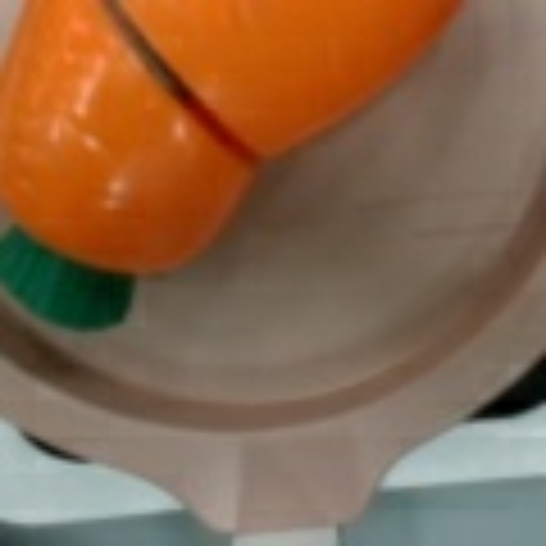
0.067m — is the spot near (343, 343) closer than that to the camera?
No
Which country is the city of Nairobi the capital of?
Nairobi is the capital of Kenya.
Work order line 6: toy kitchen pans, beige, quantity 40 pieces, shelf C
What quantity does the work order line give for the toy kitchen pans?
The line gives a quantity of 40 pieces.
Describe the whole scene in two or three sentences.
A shiny orange toy carrot with a green end lies in a round, beige-brown pan-like dish. The carrot has a dark seam across it and runs out of the top of the picture. The dish has a raised rim and a handle-like part at the bottom, and it sits over a pale surface with some dark parts showing at the sides.
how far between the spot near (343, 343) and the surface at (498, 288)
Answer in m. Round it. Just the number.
0.03
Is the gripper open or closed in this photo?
No gripper fingers can be clearly seen in this view, so I can't tell whether it is open or closed.
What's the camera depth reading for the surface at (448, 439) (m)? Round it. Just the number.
0.14
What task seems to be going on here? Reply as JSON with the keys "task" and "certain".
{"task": "putting a toy vegetable into a pan or taking it out", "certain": false}
